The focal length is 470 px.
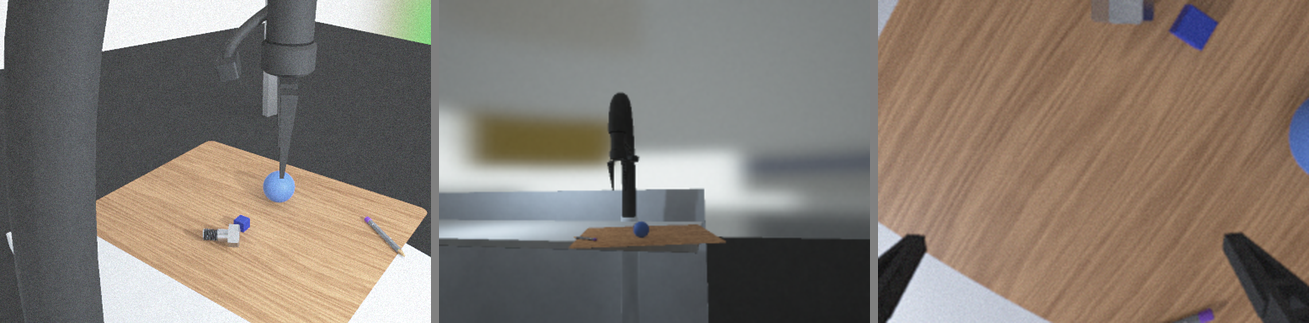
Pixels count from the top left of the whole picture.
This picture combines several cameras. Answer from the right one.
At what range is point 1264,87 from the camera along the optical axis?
11.25 inches

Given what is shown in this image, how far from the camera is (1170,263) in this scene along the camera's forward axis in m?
0.32

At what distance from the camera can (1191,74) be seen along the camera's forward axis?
0.28 meters

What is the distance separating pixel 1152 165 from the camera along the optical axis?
0.30 meters

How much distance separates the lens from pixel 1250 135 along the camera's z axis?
29.6 cm
